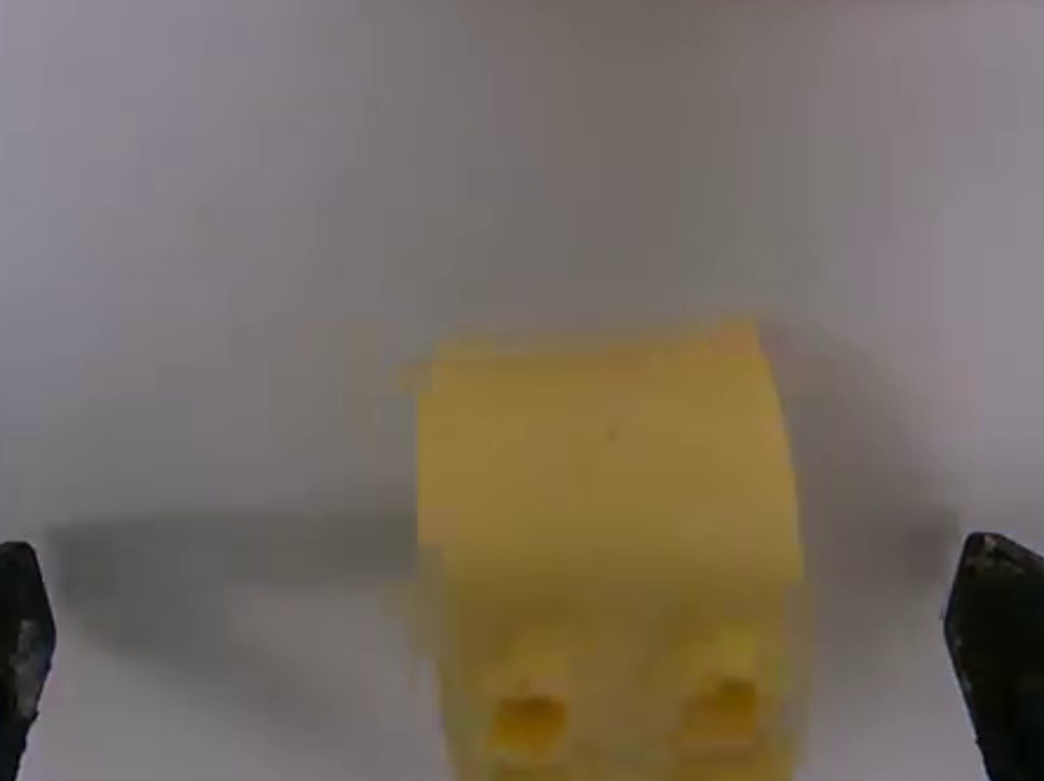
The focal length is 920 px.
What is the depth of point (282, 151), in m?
0.082
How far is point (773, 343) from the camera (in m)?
0.089
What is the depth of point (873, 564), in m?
0.099
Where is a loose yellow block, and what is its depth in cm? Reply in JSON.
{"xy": [608, 467], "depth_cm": 7.4}
